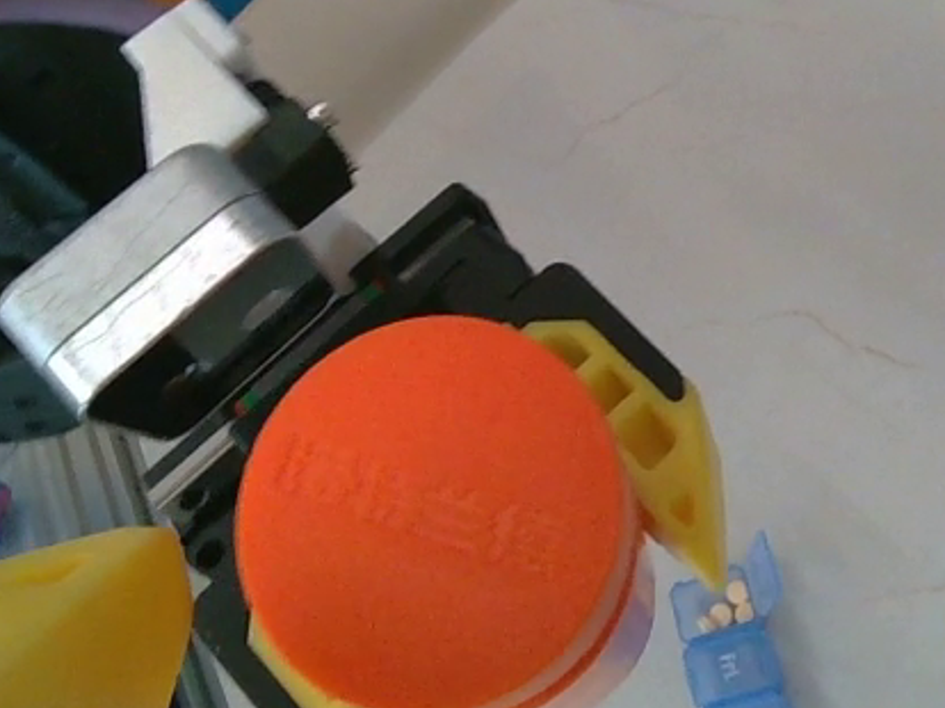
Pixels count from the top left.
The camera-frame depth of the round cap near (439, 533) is 0.109 metres.
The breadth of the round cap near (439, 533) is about 0.048 metres.
